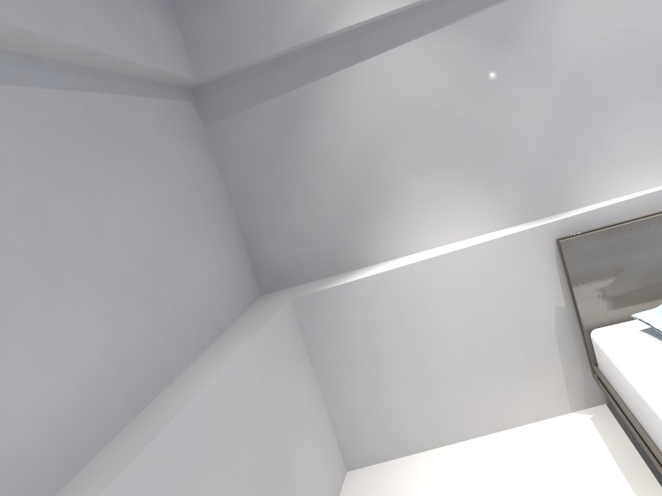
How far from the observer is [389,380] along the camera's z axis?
2704mm

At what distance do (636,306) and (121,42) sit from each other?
232cm

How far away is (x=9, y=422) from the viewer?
4.11ft

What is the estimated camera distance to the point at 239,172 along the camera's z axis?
113 inches

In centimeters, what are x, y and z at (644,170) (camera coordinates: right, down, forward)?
(141, -35, 258)

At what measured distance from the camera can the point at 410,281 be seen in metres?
2.62

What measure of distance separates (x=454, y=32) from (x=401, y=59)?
10.3 inches

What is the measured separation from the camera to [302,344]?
2.67m

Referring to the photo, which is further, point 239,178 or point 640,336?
point 239,178

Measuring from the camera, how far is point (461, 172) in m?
2.71

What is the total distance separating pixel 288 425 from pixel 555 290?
1331mm

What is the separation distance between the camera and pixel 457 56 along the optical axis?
103 inches

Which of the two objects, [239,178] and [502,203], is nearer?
[502,203]

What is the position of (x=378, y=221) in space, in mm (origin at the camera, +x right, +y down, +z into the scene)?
(233, -132, 2813)

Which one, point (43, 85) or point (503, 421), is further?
point (503, 421)

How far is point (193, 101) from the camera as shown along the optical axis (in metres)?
2.81

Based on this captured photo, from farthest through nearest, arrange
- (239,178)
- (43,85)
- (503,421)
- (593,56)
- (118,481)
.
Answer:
(239,178)
(503,421)
(593,56)
(43,85)
(118,481)

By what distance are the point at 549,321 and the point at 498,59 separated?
3.98 ft

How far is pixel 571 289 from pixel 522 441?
721mm

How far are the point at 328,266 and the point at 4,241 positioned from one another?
5.58 feet

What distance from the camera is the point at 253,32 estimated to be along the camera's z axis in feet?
8.66

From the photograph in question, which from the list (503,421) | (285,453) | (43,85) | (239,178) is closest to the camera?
(43,85)

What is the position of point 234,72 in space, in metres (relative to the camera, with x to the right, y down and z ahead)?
(-0.46, -0.85, 2.78)
